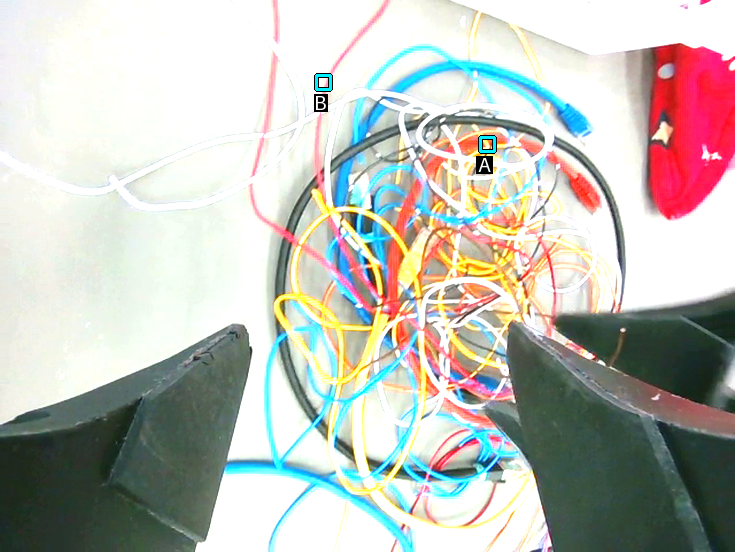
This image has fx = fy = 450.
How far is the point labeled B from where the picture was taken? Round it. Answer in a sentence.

The distance from the camera to the point labeled B comes out to 28 centimetres.

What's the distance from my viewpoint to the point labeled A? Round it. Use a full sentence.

The camera is separated from the point labeled A by 32 centimetres.

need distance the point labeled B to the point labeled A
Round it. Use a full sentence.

The point labeled A lies at a distance from the point labeled B of about 12 centimetres.

